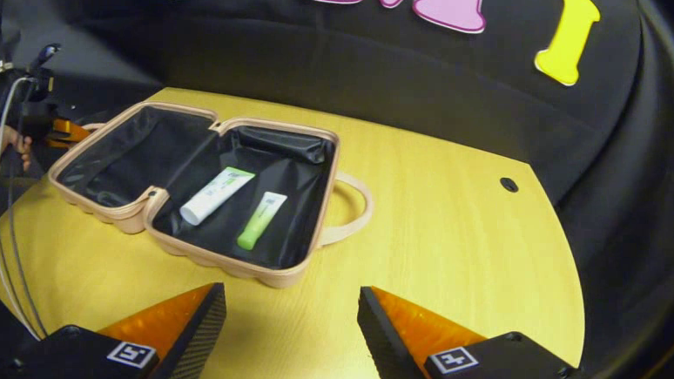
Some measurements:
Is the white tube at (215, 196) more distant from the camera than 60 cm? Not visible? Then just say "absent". No.
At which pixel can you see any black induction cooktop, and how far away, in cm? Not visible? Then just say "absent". absent
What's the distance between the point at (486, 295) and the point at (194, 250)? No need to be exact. 44 cm.
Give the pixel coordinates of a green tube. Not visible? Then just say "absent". (260, 219)
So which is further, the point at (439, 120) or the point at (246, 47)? The point at (439, 120).
